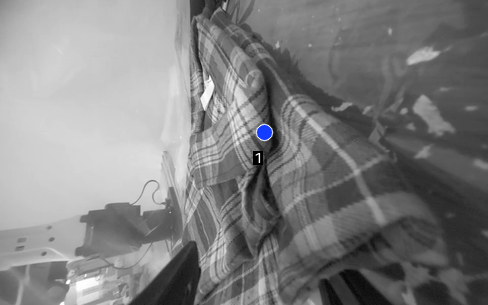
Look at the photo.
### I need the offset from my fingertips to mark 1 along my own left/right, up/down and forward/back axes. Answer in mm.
right by 11 millimeters / up by 50 millimeters / forward by 38 millimeters

